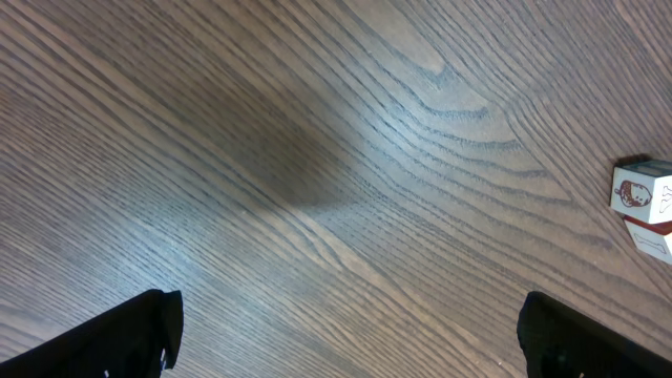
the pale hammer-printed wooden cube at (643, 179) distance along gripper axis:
118 millimeters
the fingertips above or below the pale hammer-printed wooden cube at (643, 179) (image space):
below
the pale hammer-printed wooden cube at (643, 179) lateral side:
right
